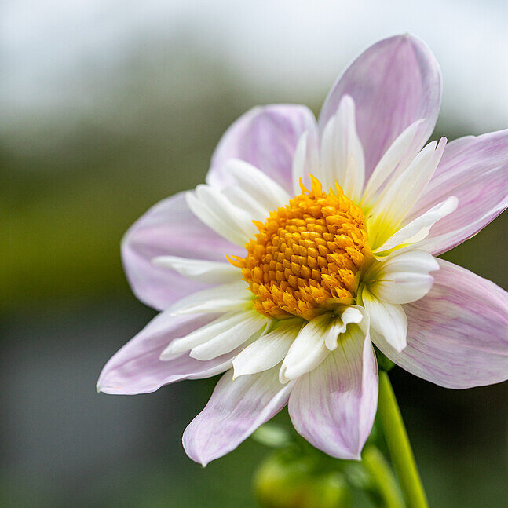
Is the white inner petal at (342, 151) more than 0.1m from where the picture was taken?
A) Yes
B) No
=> A
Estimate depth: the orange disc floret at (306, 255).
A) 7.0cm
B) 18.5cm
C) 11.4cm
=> B
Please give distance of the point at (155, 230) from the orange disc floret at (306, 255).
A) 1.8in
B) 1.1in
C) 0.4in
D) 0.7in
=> A
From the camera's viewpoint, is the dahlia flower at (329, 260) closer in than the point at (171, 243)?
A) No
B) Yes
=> B
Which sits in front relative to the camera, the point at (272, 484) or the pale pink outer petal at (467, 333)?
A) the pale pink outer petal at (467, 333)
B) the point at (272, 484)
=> A
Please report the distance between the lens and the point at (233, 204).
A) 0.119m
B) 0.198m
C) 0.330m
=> B
